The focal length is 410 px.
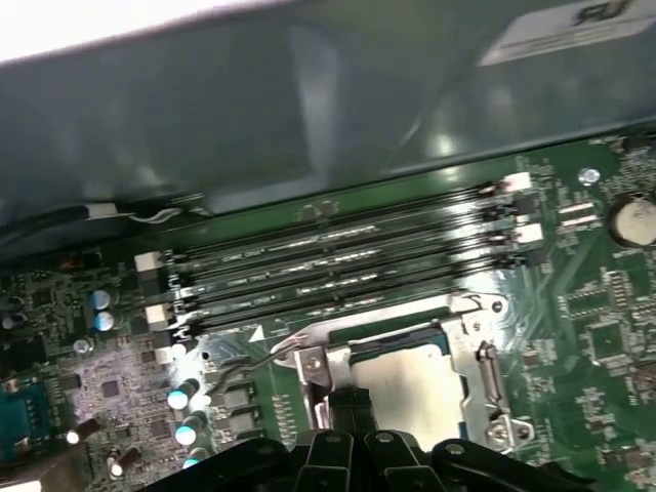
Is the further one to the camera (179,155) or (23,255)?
(23,255)

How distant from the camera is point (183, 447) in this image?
172 millimetres

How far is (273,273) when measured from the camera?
172 millimetres

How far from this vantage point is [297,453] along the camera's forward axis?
0.351 ft

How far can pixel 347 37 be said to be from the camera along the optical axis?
0.056 m

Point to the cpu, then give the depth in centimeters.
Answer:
(420, 378), 16.6 centimeters

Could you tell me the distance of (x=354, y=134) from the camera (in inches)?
4.06

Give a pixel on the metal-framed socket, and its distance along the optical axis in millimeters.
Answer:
(481,360), 169 millimeters

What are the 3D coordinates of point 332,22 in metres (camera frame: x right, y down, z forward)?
(0.001, -0.029, 0.051)

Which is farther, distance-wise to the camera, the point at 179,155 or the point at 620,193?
the point at 620,193

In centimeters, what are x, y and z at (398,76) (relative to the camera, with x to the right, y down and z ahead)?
(1.3, -3.1, 7.2)

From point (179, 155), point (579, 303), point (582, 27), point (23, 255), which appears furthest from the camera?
point (579, 303)

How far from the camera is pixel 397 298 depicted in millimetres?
172

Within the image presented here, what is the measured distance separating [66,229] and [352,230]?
10.5 cm

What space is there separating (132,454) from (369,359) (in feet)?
0.351

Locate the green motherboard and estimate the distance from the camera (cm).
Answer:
(595, 308), 17.6 cm

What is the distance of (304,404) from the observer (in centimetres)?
17.1

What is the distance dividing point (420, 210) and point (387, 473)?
0.357 feet

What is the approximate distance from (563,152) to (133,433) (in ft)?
0.727

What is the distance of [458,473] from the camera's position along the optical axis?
0.336 ft
